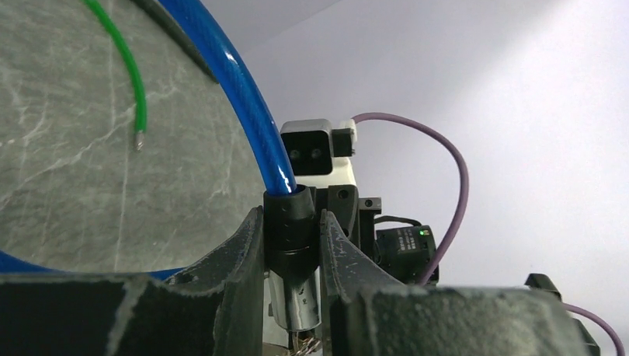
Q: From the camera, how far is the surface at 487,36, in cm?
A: 70.9 cm
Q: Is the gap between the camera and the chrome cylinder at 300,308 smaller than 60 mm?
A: Nope
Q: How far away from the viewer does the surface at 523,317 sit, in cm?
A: 3.2 cm
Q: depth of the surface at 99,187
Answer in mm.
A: 361 mm
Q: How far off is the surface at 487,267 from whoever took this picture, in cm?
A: 69.0 cm
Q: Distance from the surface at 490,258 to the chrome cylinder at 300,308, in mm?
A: 667 mm
